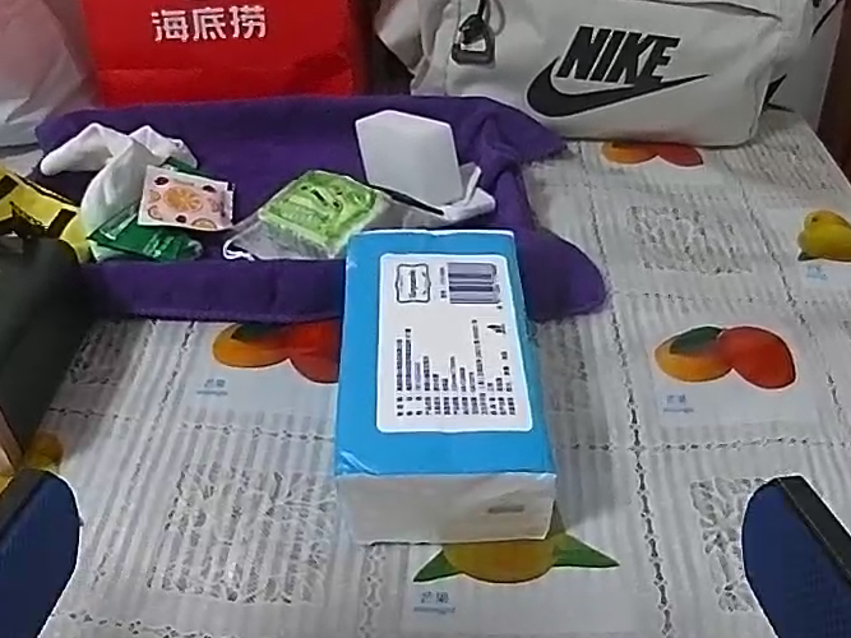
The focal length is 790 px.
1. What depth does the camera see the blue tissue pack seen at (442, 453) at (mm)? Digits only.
306
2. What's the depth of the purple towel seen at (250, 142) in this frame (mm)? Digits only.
601
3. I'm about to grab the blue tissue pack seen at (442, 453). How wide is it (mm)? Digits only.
87
